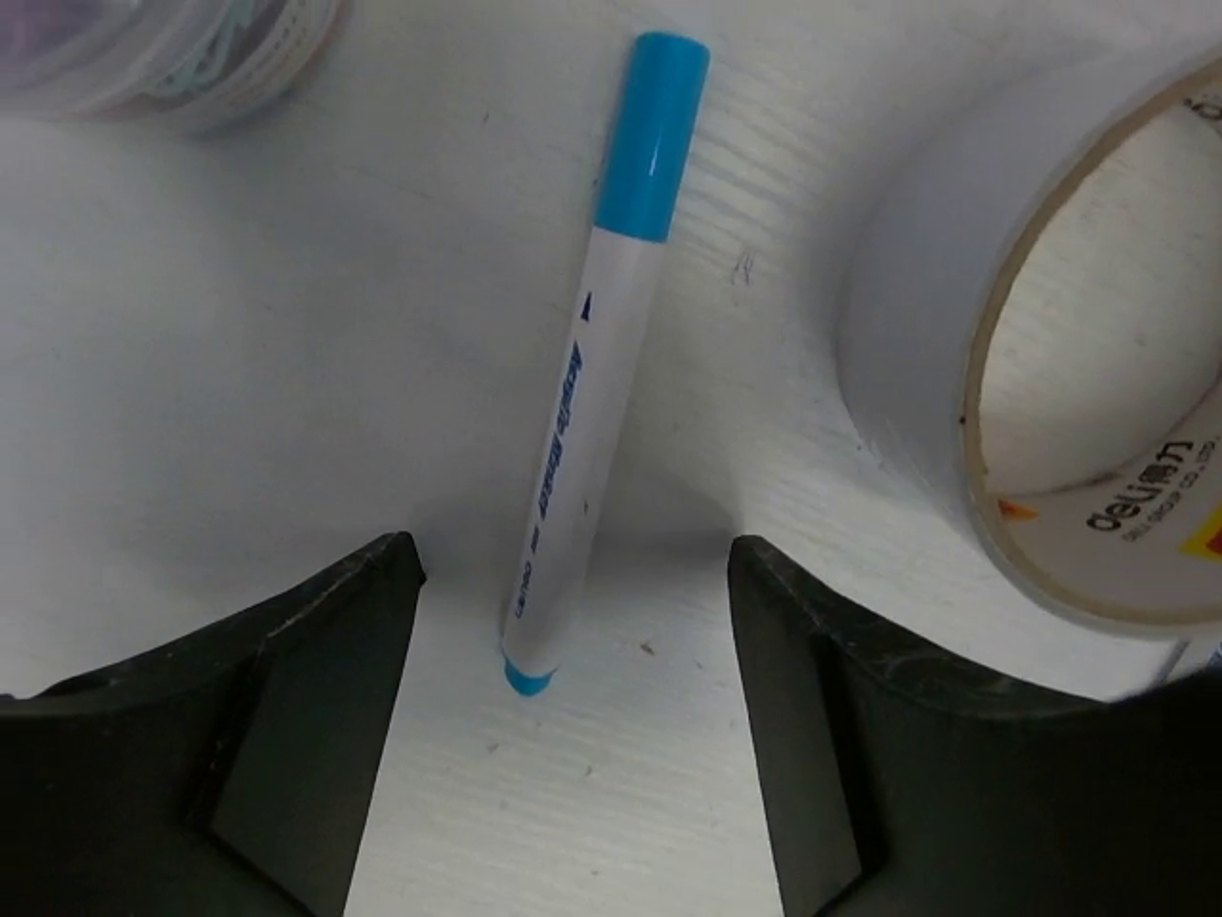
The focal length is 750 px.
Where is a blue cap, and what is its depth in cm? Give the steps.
Position in the image: (669, 67)
Edge pixels: (615, 127), (689, 144)
Size in the image = sqrt((689 - 615)^2 + (144 - 127)^2) = 76 px
Real size ≈ 1.2 cm
Depth = focal length * real size / size in the image = 750 * 1.2 / 76 = 11.8 cm
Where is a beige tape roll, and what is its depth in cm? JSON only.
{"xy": [1117, 553], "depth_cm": 12.9}
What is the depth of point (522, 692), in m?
0.156
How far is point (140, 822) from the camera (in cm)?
6.2
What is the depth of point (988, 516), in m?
0.105
